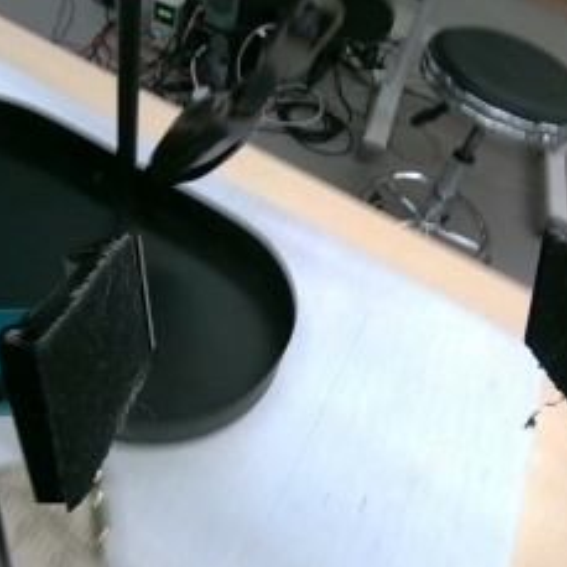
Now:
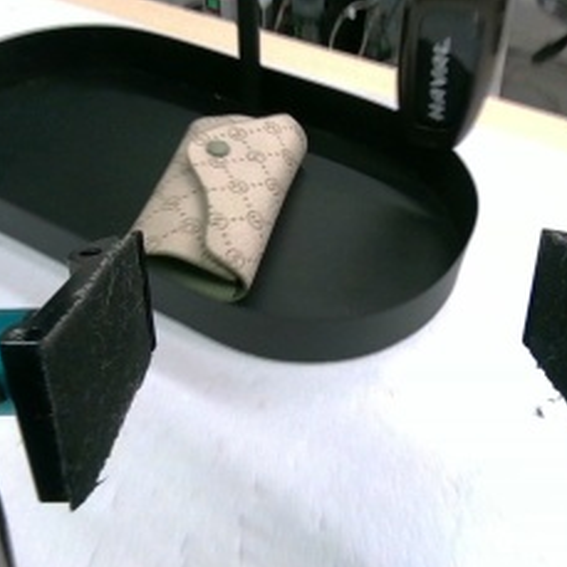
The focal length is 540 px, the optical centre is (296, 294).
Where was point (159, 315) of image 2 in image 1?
hidden
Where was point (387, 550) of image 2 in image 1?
out of view
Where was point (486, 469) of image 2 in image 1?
[270, 541]
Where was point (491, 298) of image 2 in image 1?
[302, 394]
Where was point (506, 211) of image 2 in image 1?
[329, 315]
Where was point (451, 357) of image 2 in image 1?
[261, 446]
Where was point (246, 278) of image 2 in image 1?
hidden
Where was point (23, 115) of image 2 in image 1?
out of view
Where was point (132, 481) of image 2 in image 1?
out of view
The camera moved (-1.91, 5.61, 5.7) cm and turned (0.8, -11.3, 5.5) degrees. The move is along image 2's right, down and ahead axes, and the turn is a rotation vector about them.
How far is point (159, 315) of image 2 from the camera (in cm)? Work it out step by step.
Match in image 1: hidden, so can't triangulate
Depth ≈ 23.0 cm
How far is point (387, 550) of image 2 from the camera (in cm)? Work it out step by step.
Match in image 1: out of view, so can't triangulate
Depth ≈ 17.3 cm
